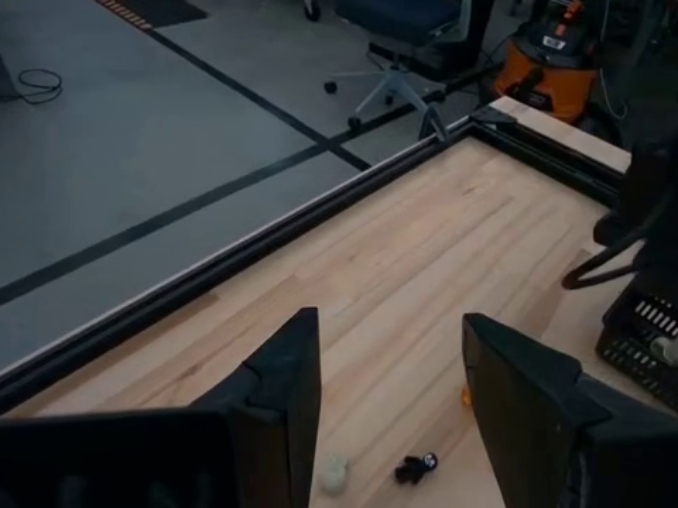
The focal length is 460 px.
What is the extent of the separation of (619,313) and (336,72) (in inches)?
108.77

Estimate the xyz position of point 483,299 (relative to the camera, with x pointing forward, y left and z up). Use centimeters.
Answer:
(49.2, -15.9, -5.0)

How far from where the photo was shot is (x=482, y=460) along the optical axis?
14.42 inches

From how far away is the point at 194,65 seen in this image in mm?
2788

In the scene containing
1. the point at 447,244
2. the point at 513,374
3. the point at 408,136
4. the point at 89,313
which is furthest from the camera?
the point at 408,136

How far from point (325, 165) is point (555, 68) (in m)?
1.289

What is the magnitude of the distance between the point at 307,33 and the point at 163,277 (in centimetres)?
245.0

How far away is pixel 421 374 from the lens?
42.1 centimetres

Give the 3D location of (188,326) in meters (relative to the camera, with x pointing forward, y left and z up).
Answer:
(0.444, 0.142, -0.069)

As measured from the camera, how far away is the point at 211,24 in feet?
10.703

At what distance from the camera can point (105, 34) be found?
2984mm

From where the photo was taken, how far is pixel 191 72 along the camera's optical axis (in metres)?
2.723

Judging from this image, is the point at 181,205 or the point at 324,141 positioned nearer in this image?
the point at 181,205

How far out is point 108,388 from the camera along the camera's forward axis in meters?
0.393

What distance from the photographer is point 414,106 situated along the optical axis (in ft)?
8.730

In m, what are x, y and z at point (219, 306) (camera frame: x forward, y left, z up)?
(0.463, 0.117, -0.052)

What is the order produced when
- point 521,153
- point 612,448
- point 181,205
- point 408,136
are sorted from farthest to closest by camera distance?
point 408,136
point 181,205
point 521,153
point 612,448

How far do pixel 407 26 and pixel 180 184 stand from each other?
1.265 m

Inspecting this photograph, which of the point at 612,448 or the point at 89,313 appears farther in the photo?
the point at 89,313

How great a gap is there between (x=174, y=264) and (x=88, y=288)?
0.889ft

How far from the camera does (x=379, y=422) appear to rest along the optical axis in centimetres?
38.5

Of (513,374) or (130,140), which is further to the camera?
(130,140)

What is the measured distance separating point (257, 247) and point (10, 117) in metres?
2.298
